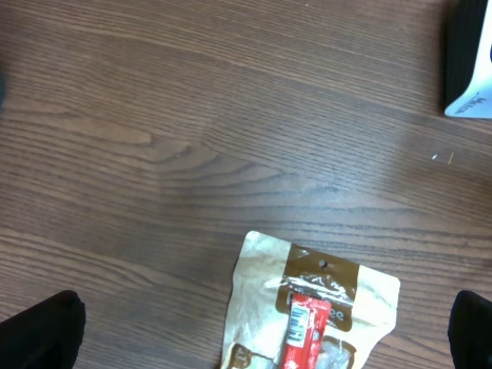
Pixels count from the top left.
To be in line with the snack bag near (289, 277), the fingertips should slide 2.5 cm right.
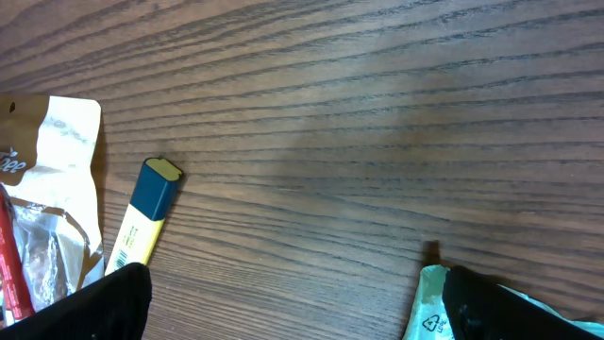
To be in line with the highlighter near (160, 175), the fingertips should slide 8.3 cm left.
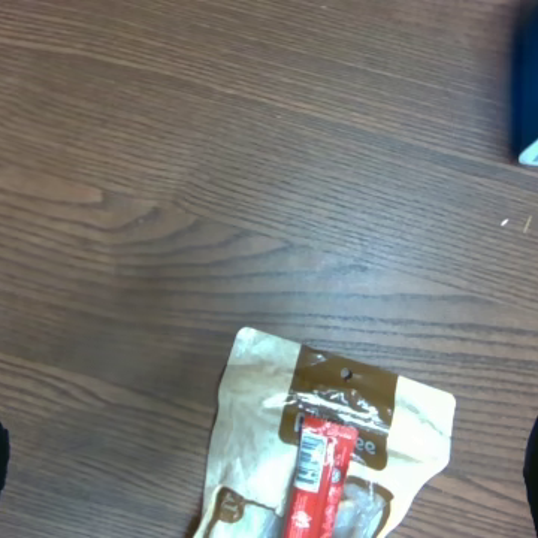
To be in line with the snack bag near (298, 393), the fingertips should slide 2.5 cm right.
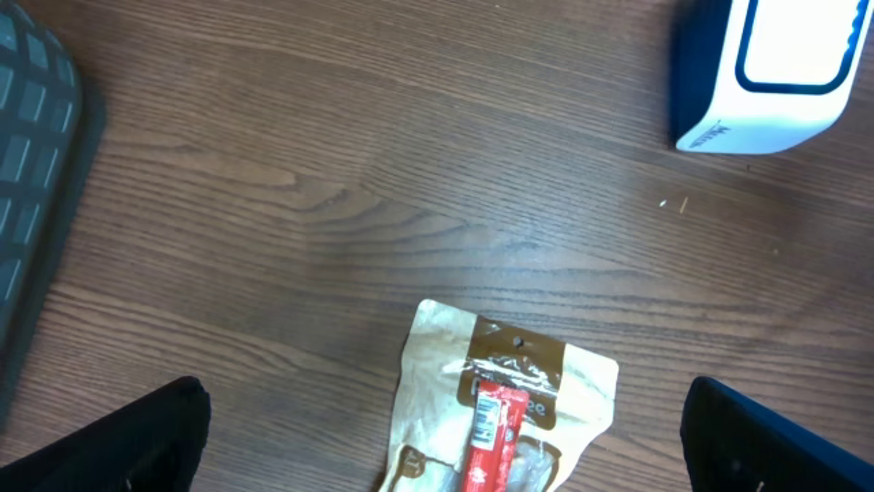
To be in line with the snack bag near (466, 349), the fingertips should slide 1.9 cm right.
